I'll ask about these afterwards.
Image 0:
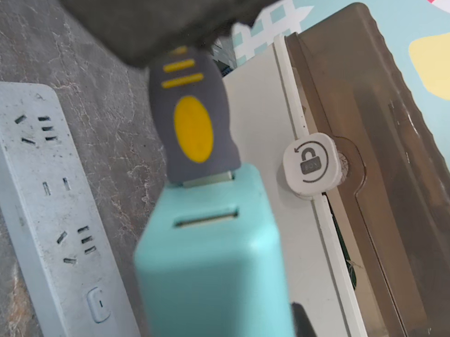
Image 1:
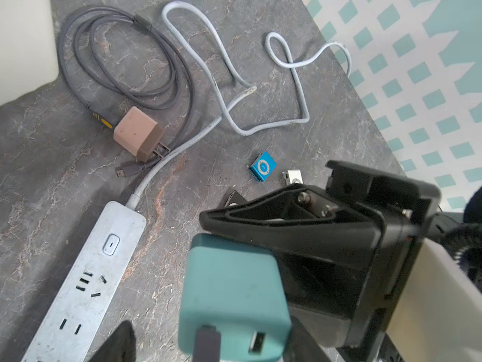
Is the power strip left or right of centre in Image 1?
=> left
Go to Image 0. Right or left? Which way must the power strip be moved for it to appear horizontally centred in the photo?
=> right
